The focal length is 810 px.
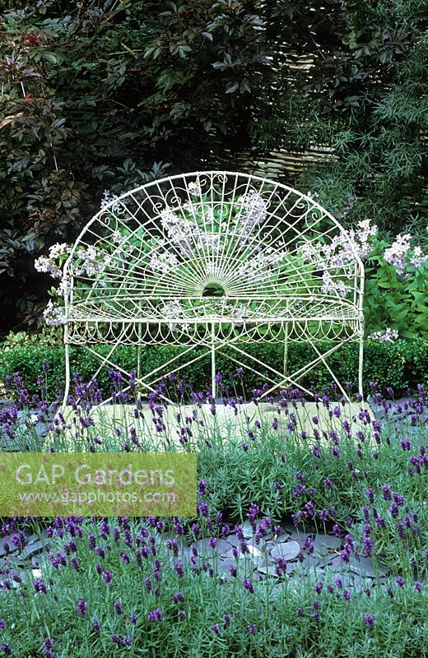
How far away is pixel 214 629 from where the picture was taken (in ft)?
6.15

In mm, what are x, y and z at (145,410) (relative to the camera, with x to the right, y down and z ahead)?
(-340, 401, 3992)

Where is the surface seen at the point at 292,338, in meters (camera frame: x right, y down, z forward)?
(0.45, 0.05, 4.66)

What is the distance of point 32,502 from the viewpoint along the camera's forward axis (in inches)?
104

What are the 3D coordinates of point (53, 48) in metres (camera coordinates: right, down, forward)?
(-1.09, -1.90, 5.45)

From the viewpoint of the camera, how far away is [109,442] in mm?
3066

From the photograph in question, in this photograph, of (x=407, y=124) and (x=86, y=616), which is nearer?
(x=86, y=616)

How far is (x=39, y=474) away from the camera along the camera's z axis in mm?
2803

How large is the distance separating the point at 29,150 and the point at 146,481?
338cm

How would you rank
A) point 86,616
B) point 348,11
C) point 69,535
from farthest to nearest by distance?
1. point 348,11
2. point 69,535
3. point 86,616

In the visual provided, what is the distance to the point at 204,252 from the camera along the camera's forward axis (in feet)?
14.4

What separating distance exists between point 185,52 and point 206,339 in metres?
2.20

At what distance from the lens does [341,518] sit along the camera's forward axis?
260 cm

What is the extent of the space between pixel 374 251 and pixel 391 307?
15.5 inches

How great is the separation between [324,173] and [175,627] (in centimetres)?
439

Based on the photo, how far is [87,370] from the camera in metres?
4.52

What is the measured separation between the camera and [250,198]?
457 cm

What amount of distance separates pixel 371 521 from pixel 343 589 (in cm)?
41

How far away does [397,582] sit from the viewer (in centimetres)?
189

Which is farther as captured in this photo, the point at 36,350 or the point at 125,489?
the point at 36,350

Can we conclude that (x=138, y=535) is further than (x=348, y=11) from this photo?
No

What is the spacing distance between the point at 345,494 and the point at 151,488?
659 mm

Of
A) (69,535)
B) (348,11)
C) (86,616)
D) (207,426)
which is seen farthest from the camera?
(348,11)
